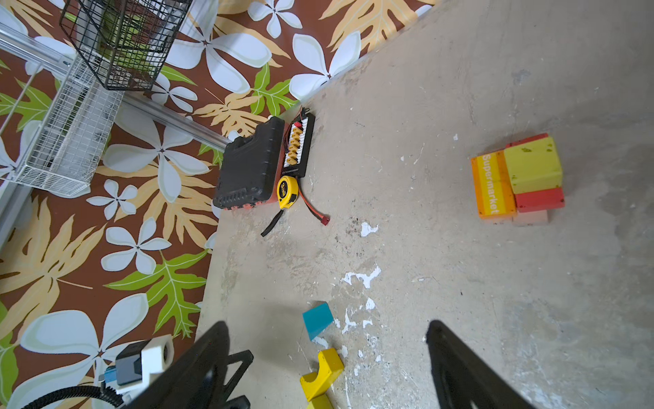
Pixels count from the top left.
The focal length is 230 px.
**Is the red block at (x=548, y=199) lost if only the right half of the frame is kept? Format: JSON**
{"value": "no"}

**Suppose the picture were reflected as in a mirror. Where would the gripper sit relative to the red block at (x=548, y=199), right or left? Format: JSON**
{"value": "right"}

